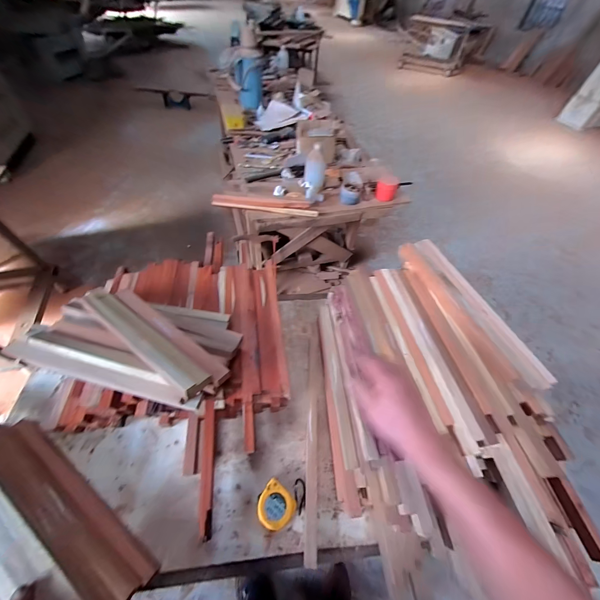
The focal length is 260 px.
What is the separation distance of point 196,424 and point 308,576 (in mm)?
879

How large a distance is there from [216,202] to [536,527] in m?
1.275

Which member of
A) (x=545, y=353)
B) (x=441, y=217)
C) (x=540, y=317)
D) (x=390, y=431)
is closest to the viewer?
(x=390, y=431)

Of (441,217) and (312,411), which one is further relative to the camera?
(441,217)

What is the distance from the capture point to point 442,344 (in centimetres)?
55.4

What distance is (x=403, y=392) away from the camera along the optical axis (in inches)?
13.66

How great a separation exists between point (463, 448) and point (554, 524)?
16.0 cm

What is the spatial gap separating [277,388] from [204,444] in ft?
0.605

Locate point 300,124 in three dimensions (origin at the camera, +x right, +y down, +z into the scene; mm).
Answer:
(3, -875, 1281)

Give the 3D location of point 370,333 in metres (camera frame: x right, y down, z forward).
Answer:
(0.154, 0.073, 0.563)

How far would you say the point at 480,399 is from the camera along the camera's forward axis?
49.0cm

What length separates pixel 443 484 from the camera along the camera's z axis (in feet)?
0.943

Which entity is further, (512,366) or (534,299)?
(534,299)

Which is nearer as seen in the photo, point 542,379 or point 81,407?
point 542,379

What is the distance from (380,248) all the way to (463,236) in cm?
82.8

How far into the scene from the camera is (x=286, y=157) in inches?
55.34

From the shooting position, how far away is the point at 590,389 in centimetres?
143.7

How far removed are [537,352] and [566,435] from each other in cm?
45.4

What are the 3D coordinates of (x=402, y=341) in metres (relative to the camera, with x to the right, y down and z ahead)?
(0.221, 0.090, 0.554)

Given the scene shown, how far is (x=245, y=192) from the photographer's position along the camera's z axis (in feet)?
3.907

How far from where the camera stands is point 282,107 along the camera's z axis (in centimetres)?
165.5

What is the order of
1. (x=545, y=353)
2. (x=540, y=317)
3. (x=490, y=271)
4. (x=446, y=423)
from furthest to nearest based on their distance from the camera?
(x=490, y=271) > (x=540, y=317) > (x=545, y=353) > (x=446, y=423)

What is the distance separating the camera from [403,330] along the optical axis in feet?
1.869
